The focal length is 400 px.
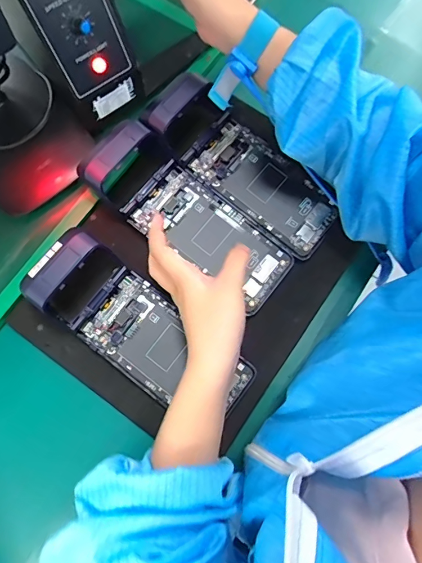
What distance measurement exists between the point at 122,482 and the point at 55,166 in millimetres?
305

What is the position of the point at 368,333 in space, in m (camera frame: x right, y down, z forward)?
(0.117, 0.038, 0.295)

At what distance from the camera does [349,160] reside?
1.102 feet

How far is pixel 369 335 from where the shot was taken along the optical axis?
292 mm

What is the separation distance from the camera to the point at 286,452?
286 millimetres

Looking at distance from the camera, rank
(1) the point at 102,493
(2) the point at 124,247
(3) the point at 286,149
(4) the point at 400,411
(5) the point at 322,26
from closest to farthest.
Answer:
(4) the point at 400,411 < (1) the point at 102,493 < (5) the point at 322,26 < (3) the point at 286,149 < (2) the point at 124,247

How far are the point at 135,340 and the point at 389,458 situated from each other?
0.240 metres

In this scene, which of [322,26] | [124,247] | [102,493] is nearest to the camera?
[102,493]

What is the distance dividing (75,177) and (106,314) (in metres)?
0.140

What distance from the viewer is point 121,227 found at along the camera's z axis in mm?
415

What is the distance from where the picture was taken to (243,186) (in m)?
0.421

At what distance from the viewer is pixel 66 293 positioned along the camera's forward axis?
398 millimetres

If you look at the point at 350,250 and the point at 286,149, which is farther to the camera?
the point at 350,250

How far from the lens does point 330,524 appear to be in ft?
0.764

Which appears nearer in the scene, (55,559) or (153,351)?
(55,559)

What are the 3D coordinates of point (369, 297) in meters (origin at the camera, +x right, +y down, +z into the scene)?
(0.129, 0.013, 0.325)

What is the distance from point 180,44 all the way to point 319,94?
20.7cm

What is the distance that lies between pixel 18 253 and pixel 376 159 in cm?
34.5

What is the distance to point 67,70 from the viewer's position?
1.179 feet

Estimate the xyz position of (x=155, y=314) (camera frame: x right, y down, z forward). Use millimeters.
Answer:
(-54, 32, 385)

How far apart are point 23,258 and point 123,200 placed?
0.117 m

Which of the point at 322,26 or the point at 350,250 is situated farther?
the point at 350,250

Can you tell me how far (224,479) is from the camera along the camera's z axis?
0.289 meters
